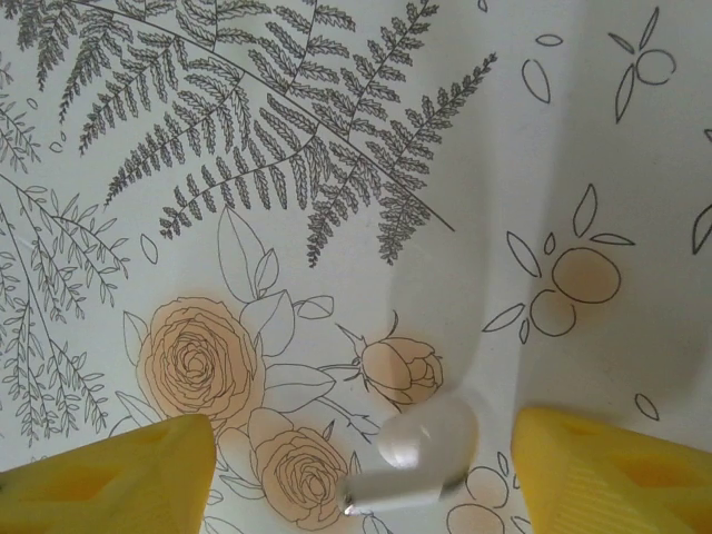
Operator: TCP to the earbud, side/vertical/depth components? Tell me briefly.
Robot: About 1.5cm to the right, 0.7cm down and 0.4cm forward.
